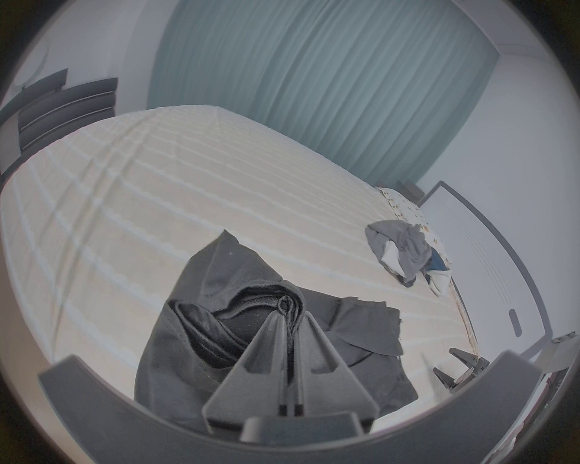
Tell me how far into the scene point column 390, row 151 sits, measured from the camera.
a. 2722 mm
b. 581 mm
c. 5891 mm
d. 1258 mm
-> d
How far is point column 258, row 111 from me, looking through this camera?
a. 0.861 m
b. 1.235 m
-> b
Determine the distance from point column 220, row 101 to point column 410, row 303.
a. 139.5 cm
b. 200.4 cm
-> b
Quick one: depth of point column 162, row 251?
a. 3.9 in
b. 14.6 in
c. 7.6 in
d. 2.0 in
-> c
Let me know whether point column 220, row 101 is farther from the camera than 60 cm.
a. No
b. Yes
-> b
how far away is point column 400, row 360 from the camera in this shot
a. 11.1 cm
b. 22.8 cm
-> b
